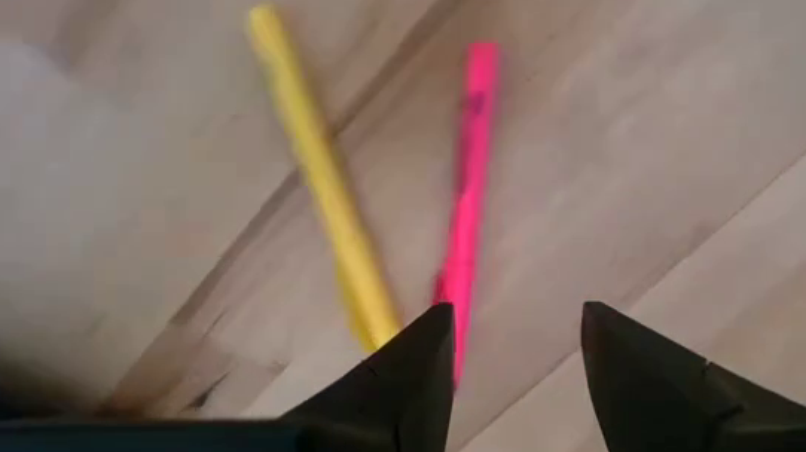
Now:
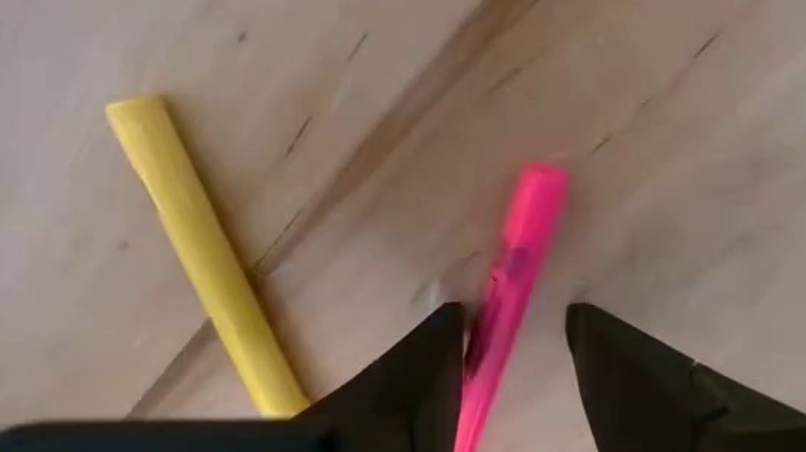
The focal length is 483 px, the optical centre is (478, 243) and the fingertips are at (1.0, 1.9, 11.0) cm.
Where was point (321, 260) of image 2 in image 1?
[374, 124]
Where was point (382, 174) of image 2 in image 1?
[414, 64]
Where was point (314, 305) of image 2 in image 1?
[368, 158]
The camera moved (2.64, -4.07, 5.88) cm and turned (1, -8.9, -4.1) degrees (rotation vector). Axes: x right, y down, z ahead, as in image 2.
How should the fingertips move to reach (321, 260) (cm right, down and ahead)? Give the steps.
Same point in image 1: (374, 124)
Lens distortion: small
Without the rotation = (374, 124) rotated by (-1, 8.9, 4.1) degrees = (459, 131)
Shift in x = 459 - 321 = 138 px
Pixels from centre = 459 - 478 = -19 px
Depth = (focal length · move right - pixels from centre · move ahead) / shift = (483 · 2.64 - (-19) · 5.88) / 138 = (1275.12 - (-111.72)) / 138 = 1386.84 / 138 = 10.0 cm
Right of the camera = (x - centre x) · depth / focal length = (321 - 478) · 10.0 / 483 = -3.3 cm
Down from the camera = (y - centre y) · depth / focal length = (260 - 243) · 10.0 / 483 = 0.4 cm
From the fingertips = (right, down, depth) - fingertips = (-3.3, 0.4, 10.0) - (1.0, 1.9, 11.0) = (-4.3, -1.5, -1.0) cm
Between the fingers? maybe
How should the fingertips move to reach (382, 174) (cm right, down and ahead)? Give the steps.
Same point in image 1: (414, 64)
Lens distortion: small
Without the rotation = (414, 64) rotated by (-1, 8.9, 4.1) degrees = (502, 73)
Shift in x = 502 - 382 = 120 px
Pixels from centre = 502 - 478 = 24 px
Depth = (focal length · move right - pixels from centre · move ahead) / shift = (483 · 2.64 - 24 · 5.88) / 120 = (1275.12 - 141.12) / 120 = 1134 / 120 = 9.4 cm
Right of the camera = (x - centre x) · depth / focal length = (382 - 478) · 9.4 / 483 = -1.9 cm
Down from the camera = (y - centre y) · depth / focal length = (174 - 243) · 9.4 / 483 = -1.3 cm
From the fingertips = (right, down, depth) - fingertips = (-1.9, -1.3, 9.4) - (1.0, 1.9, 11.0) = (-2.9, -3.2, -1.6) cm
Between the fingers? no
